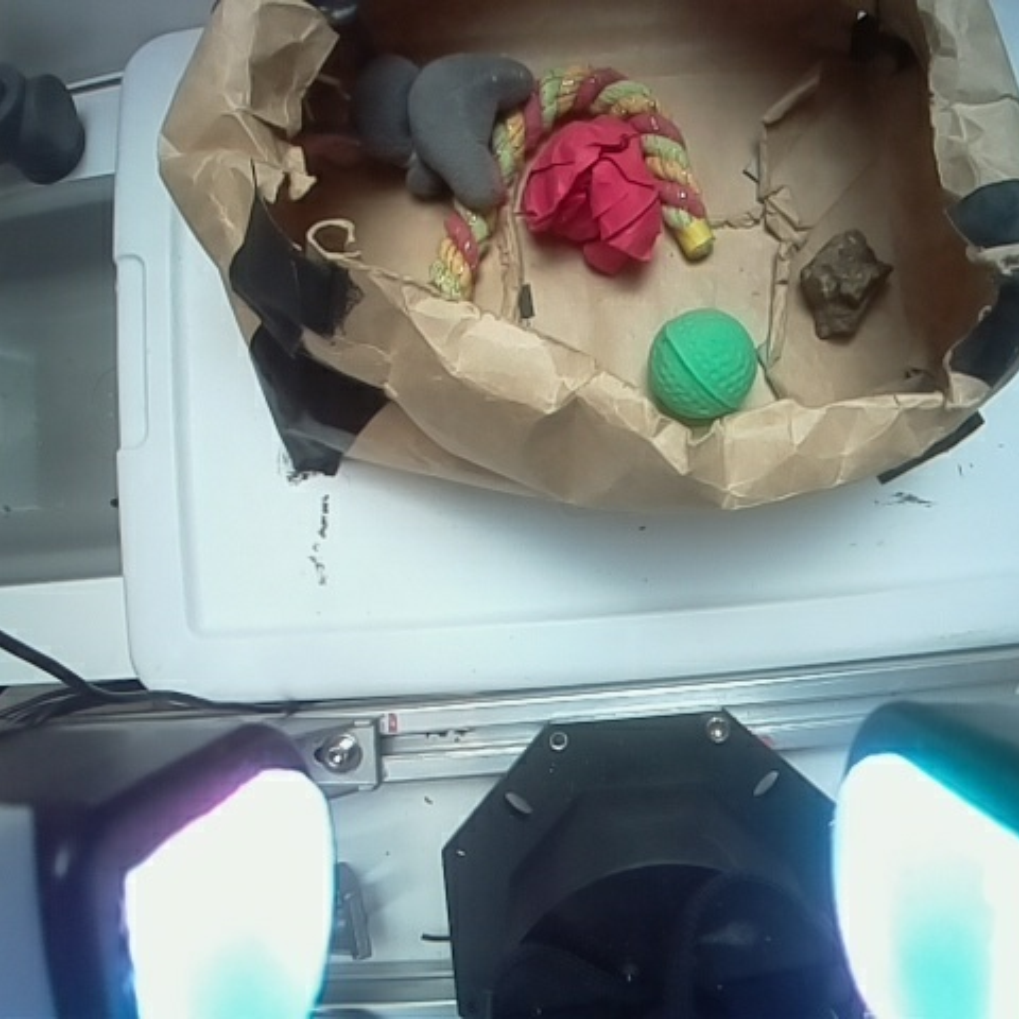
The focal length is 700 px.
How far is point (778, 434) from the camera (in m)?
0.194
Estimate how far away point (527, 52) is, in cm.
29.6
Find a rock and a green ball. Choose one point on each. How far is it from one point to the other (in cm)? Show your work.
Rock: at (848, 285), depth ~ 26.6 cm
Green ball: at (705, 366), depth ~ 26.4 cm
Gap across the image ~ 6.5 cm
Depth gap = 26.6 - 26.4 = 0.2 cm
Distance = sqrt(gap across the image**2 + depth gap**2) = sqrt(6.5**2 + 0.2**2) = 6.5 cm
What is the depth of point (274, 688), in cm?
27.6
